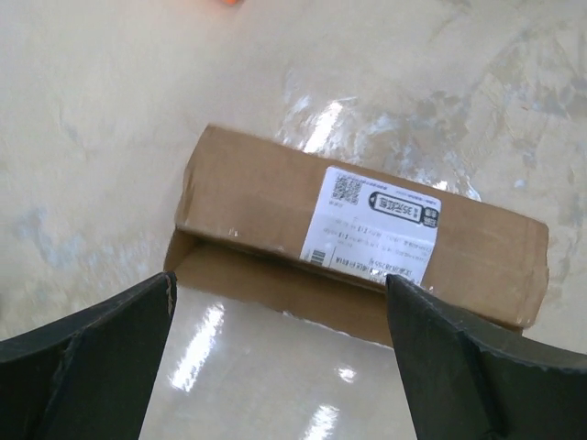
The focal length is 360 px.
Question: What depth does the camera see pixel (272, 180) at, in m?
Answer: Looking through the camera, pixel (272, 180) is about 0.221 m away.

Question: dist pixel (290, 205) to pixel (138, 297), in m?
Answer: The straight-line distance between pixel (290, 205) and pixel (138, 297) is 0.120 m.

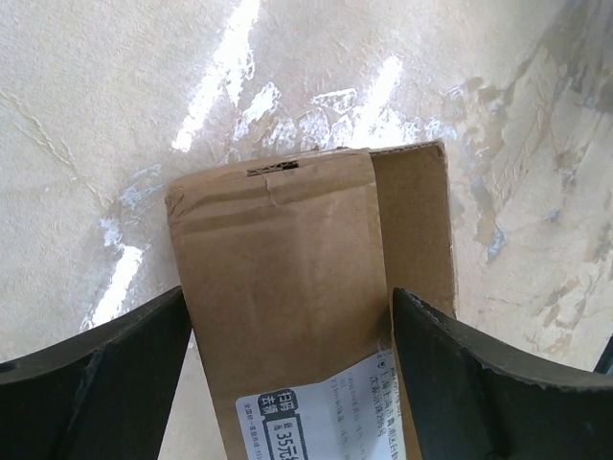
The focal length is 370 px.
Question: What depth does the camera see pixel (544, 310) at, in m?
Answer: Looking through the camera, pixel (544, 310) is about 0.262 m away.

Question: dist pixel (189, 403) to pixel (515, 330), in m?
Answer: The straight-line distance between pixel (189, 403) and pixel (515, 330) is 0.218 m.

